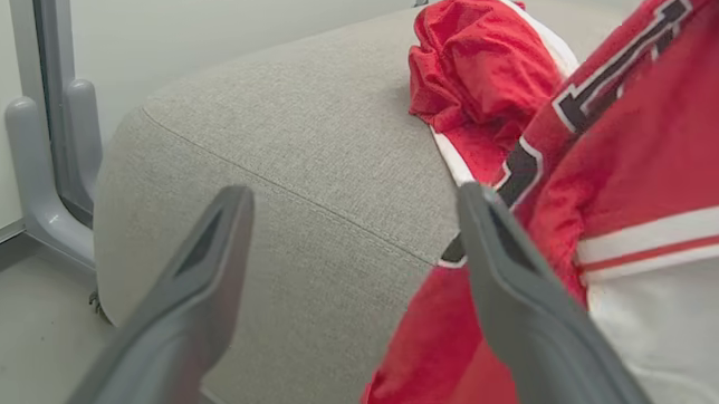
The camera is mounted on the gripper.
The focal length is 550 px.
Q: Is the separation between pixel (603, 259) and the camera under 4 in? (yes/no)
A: No.
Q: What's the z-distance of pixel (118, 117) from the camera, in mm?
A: Around 770 mm.
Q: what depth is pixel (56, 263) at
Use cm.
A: Around 75.0 cm.
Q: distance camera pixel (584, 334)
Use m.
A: Around 0.069 m.
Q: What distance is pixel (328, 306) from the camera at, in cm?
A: Around 36.5 cm.
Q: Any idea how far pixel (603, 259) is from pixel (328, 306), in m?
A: Around 0.194 m.
